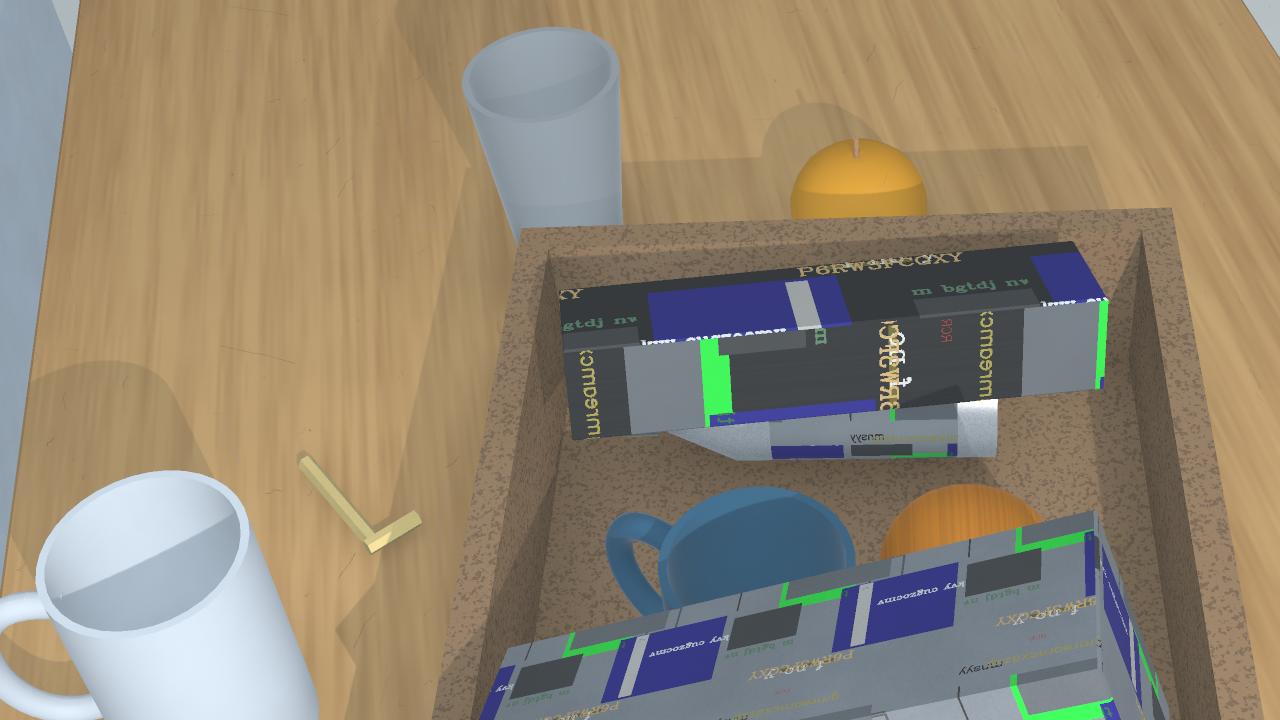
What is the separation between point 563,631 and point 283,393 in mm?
192

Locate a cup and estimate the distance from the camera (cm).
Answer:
(556, 149), 79.9 cm

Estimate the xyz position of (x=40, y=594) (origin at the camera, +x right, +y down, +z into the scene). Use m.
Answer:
(-0.199, 0.078, 0.632)

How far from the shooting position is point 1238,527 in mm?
726

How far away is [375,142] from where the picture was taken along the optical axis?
95.6cm

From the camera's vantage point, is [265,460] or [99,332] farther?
[99,332]

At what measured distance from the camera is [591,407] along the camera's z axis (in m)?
0.688

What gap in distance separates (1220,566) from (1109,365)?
179 mm

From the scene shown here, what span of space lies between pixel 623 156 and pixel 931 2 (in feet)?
0.630

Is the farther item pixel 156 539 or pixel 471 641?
pixel 156 539

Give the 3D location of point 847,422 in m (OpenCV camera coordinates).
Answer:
(0.080, 0.024, 0.735)

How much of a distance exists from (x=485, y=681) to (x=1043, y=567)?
203mm

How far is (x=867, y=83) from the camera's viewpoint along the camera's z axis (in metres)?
0.946

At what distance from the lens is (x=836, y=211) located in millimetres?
812

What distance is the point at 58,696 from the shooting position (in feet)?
2.270

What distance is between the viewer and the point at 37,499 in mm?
806

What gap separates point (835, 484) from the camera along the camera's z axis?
0.759m

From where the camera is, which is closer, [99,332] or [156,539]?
[156,539]
